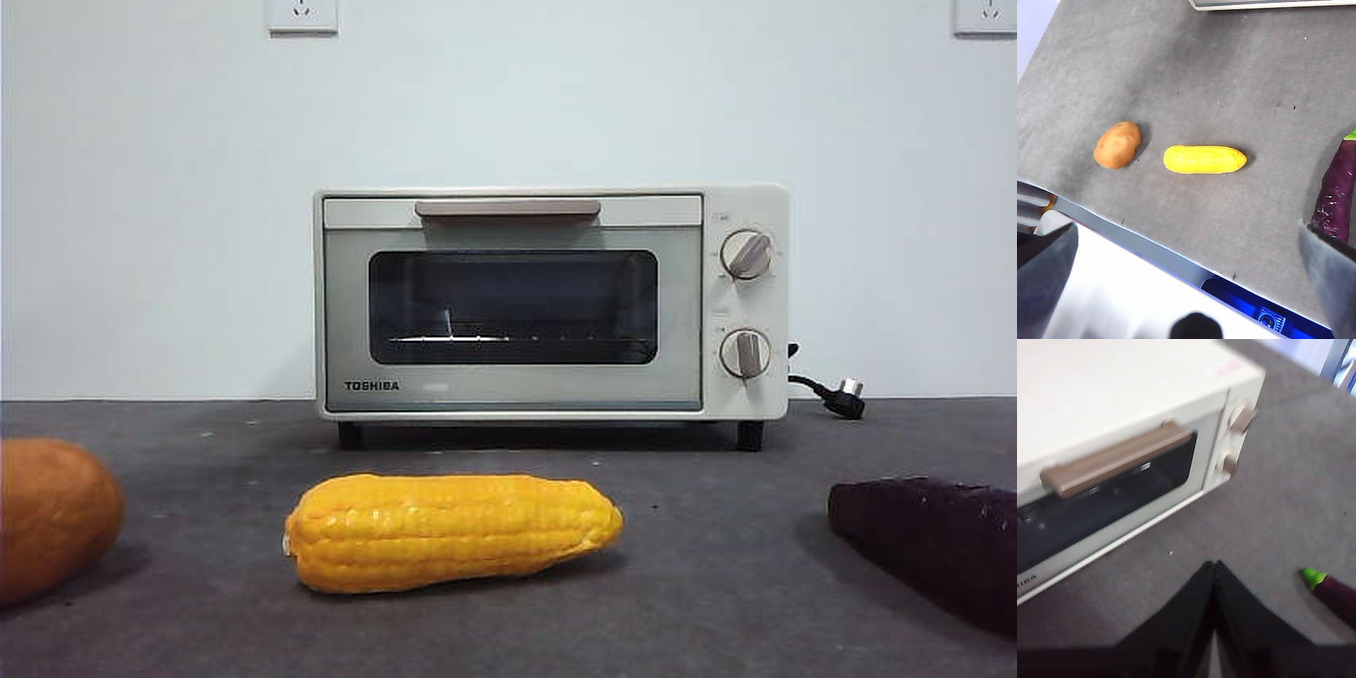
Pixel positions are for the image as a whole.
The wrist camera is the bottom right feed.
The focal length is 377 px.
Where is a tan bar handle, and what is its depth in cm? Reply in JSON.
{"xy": [1117, 457], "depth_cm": 30.9}
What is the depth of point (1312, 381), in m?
0.898
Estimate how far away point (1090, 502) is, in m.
0.363
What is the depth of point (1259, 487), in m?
0.606
